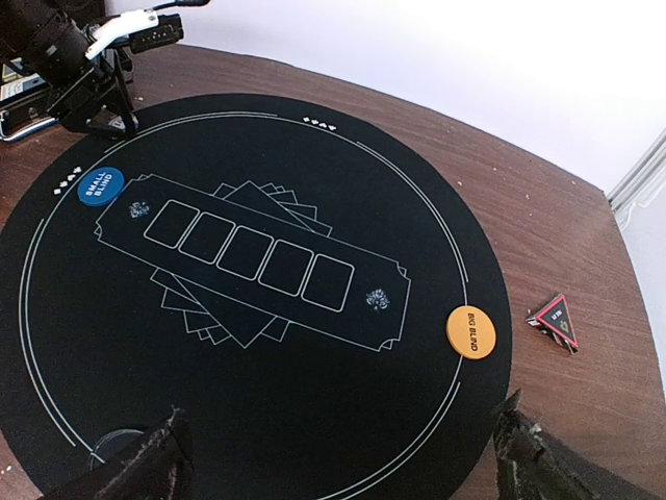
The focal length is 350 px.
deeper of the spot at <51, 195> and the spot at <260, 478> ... The spot at <51, 195>.
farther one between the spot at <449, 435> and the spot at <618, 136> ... The spot at <618, 136>.
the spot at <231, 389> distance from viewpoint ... 8.4 inches.
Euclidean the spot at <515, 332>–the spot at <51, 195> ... 18.2 inches.
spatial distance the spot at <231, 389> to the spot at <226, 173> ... 7.9 inches.
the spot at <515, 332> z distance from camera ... 11.6 inches.
